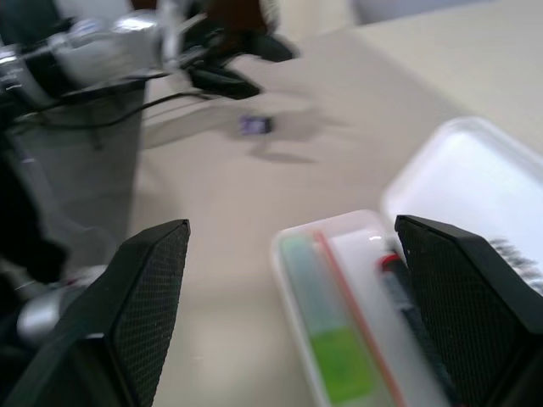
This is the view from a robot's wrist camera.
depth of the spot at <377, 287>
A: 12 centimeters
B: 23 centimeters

B

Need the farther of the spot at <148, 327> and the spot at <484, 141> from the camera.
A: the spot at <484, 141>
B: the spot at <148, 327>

A

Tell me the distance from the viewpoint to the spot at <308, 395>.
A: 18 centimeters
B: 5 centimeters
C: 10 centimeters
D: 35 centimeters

A

